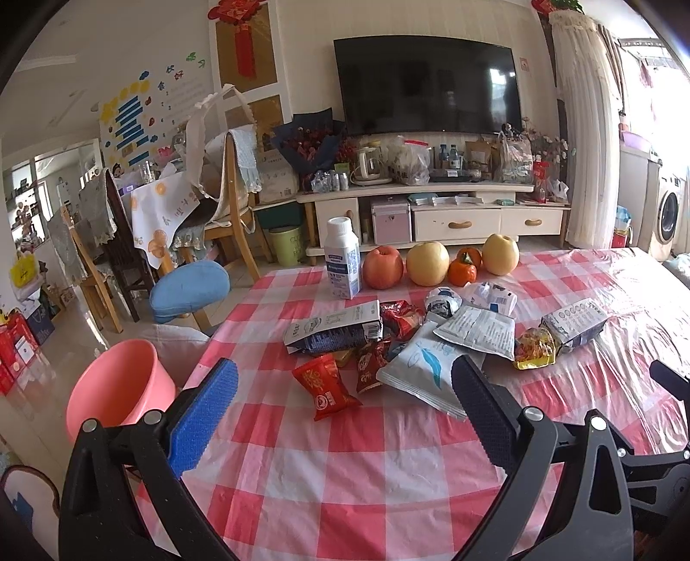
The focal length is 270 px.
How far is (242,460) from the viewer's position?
0.703 feet

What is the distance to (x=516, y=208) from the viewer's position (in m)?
1.336

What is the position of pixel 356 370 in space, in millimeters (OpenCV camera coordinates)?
(12, 104, 317)

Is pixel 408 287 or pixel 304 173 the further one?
pixel 304 173

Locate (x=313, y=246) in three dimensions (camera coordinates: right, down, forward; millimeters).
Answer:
(-202, -236, 1591)

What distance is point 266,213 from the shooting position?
1.557 m

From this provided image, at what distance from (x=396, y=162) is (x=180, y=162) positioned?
3.920 feet

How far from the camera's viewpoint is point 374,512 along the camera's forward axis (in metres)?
0.162

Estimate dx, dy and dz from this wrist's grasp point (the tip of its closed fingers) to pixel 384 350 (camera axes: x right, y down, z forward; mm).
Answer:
(45, 42, 176)

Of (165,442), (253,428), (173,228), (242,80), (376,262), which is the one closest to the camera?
(165,442)

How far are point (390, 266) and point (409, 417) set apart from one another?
263mm

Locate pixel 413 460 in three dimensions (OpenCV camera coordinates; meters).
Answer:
(0.062, 0.163, 0.203)

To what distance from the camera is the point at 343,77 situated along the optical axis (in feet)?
4.105

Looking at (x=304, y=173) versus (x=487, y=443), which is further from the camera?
(x=304, y=173)

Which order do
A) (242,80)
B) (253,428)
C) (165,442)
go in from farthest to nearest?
(242,80), (253,428), (165,442)

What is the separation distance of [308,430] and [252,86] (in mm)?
1912

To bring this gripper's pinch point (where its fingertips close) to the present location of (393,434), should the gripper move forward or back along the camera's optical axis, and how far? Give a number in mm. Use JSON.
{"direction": "forward", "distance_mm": 102}

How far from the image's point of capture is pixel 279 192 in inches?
60.18

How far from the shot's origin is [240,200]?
1350 millimetres

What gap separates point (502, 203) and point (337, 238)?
55.52 inches

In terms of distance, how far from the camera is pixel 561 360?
0.843ft

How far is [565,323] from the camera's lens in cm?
27.0

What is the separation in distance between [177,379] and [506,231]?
172.9 centimetres

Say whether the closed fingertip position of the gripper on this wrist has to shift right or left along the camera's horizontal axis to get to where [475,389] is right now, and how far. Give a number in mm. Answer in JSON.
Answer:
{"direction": "right", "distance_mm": 49}

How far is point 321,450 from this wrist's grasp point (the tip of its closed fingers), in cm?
16.0

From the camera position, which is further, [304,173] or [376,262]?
[304,173]

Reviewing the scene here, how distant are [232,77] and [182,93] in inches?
18.28
